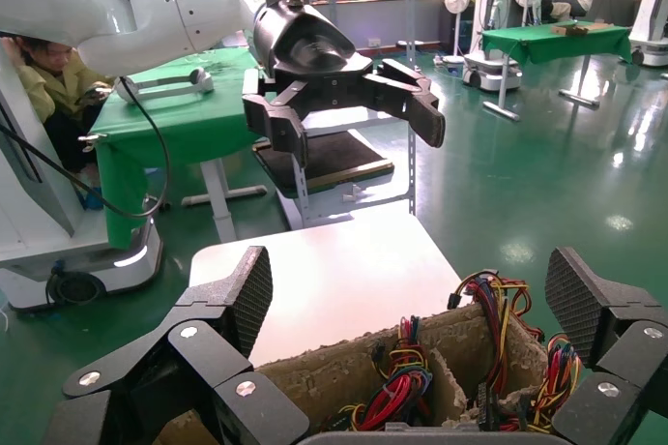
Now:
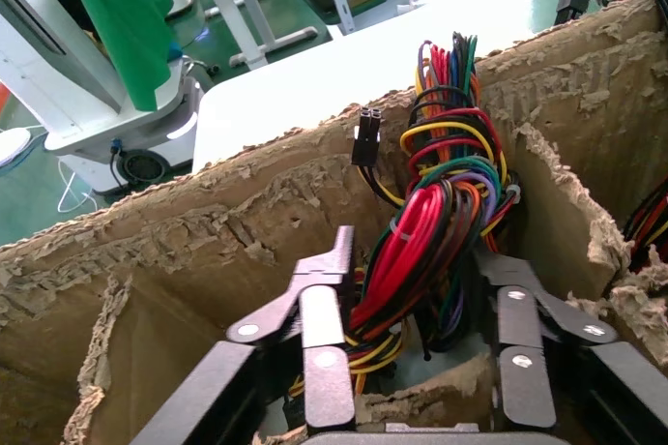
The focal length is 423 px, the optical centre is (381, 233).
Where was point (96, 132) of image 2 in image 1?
[42, 251]
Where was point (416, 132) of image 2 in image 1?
[396, 352]
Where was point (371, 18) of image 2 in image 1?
[322, 199]
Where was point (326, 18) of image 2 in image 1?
[284, 191]
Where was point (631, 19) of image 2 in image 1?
[474, 312]
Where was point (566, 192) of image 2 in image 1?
[448, 379]
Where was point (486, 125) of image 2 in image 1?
[421, 351]
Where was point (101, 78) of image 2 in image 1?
[65, 205]
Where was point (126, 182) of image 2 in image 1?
[53, 301]
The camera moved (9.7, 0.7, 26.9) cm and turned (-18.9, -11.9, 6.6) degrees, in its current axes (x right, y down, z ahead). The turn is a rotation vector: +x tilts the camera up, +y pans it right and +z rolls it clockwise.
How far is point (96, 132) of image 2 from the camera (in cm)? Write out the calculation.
In image 1: (42, 251)
Lens distortion: small
With the camera's turn undone = (42, 251) rotated by (18.9, 11.9, -6.6) degrees = (157, 146)
Disparity in x = 157 - 96 = 61 px
Pixels from centre = 157 - 381 = -224 px
Depth = (focal length * move right - pixels from centre * move ahead) / disparity = (423 * 9.7 - (-224) * 26.9) / 61 = (4103.1 - (-6025.6)) / 61 = 10128.7 / 61 = 166.0 cm
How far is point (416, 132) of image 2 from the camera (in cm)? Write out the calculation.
In image 1: (396, 352)
Lens distortion: small
With the camera's turn undone = (396, 352) rotated by (18.9, 11.9, -6.6) degrees = (490, 203)
Disparity in x = 490 - 416 = 74 px
Pixels from centre = 490 - 381 = 109 px
Depth = (focal length * move right - pixels from centre * move ahead) / disparity = (423 * 9.7 - 109 * 26.9) / 74 = (4103.1 - 2932.1) / 74 = 1171 / 74 = 15.8 cm
